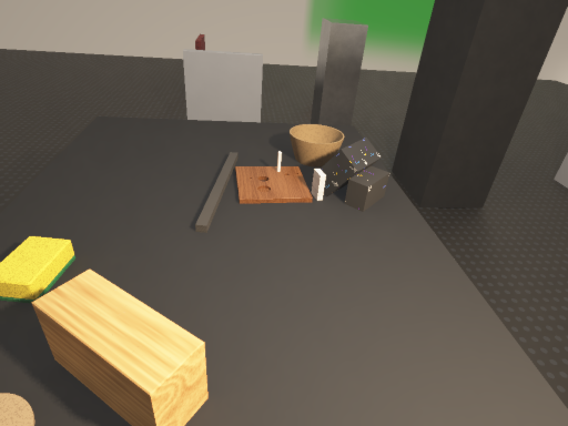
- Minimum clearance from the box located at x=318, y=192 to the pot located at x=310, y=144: 100 mm
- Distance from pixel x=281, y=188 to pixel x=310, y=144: 132 mm
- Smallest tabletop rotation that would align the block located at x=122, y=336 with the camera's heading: 60 deg
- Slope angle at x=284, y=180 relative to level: 0 deg
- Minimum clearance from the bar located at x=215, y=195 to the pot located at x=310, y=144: 120 mm
